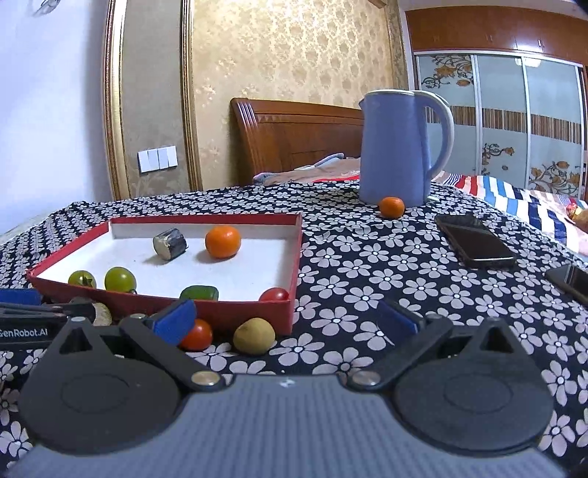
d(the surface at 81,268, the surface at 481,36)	4.01 metres
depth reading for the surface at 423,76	2.88 metres
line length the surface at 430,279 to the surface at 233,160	1.27 metres
